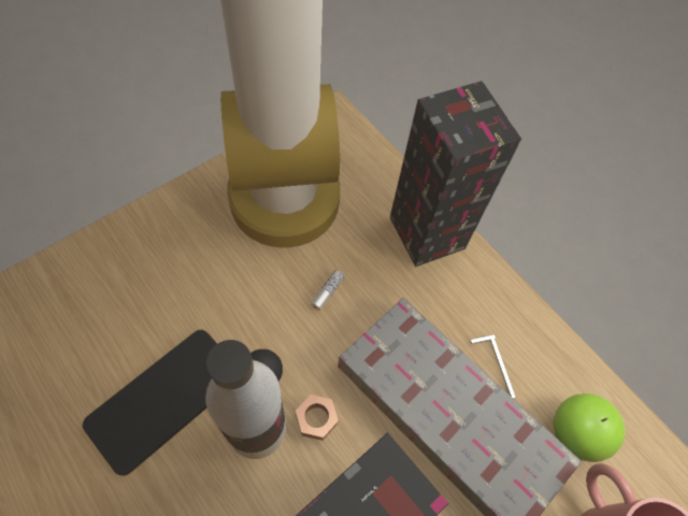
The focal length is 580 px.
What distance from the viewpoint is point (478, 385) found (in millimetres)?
586

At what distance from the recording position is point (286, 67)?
465 millimetres

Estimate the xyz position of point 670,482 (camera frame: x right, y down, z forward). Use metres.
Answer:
(0.333, 0.229, 0.588)

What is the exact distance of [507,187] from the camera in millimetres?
1791

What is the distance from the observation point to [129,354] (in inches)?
24.34

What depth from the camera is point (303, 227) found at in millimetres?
662

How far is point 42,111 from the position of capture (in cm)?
182.8

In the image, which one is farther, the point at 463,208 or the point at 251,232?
the point at 251,232

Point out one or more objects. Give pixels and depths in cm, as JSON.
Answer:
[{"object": "hex key", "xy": [498, 359], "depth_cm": 63.3}, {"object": "battery", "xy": [327, 290], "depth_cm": 65.0}, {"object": "box", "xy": [450, 170], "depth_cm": 51.2}, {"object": "phone", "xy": [153, 405], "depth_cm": 58.7}]

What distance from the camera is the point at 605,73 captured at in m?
2.041

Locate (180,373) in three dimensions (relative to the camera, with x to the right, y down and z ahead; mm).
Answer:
(-172, 121, 603)

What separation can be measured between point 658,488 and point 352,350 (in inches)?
13.40

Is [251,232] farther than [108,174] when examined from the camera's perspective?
No

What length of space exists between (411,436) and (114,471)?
29.2cm

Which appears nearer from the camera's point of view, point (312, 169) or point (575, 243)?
point (312, 169)

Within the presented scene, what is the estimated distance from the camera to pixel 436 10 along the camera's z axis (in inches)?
84.46

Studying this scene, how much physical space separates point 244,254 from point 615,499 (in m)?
0.473

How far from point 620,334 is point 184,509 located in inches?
54.30
